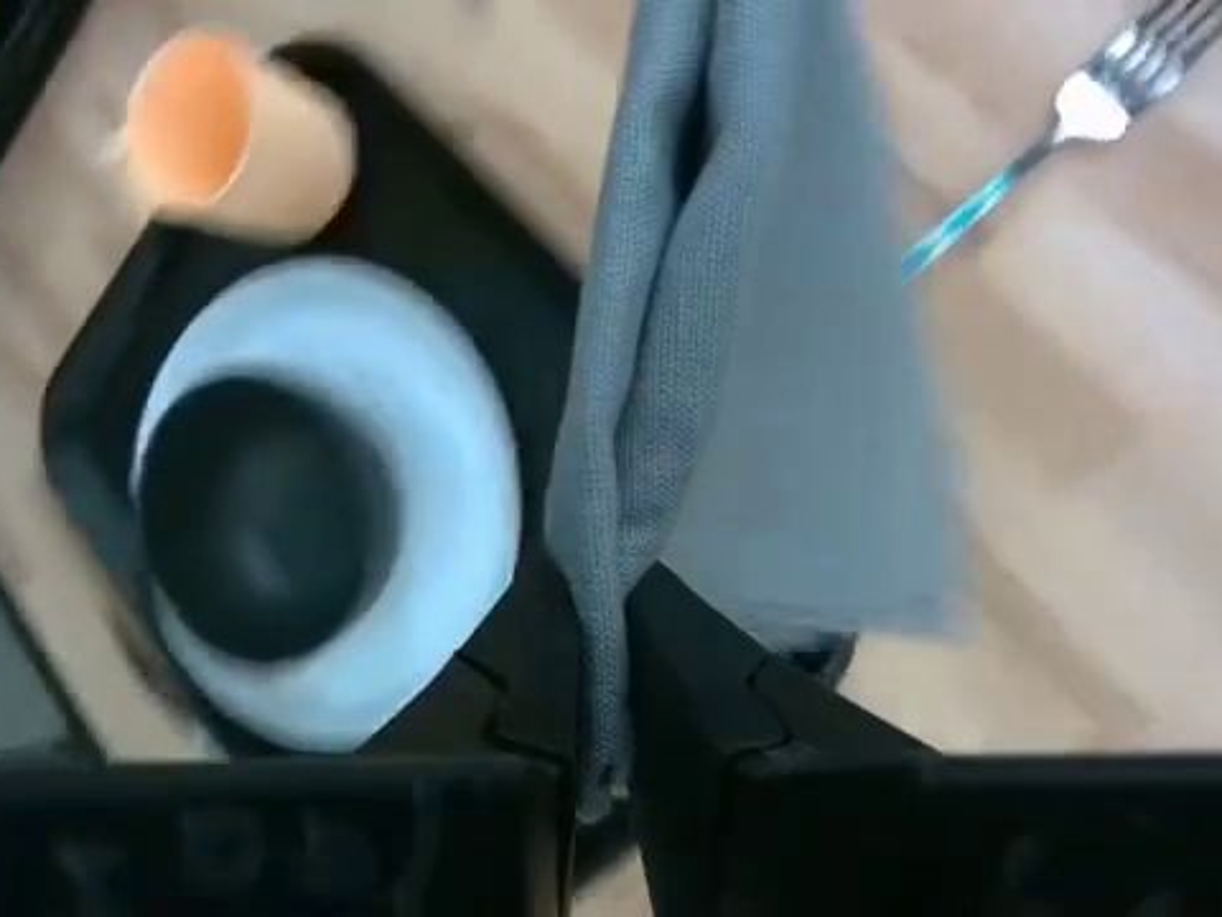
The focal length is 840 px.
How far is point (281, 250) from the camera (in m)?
0.49
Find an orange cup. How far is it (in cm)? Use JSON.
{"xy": [192, 151], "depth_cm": 43.7}
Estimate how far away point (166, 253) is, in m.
0.52
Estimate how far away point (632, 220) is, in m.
0.10
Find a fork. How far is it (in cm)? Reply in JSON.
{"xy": [1136, 67], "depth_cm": 32.0}
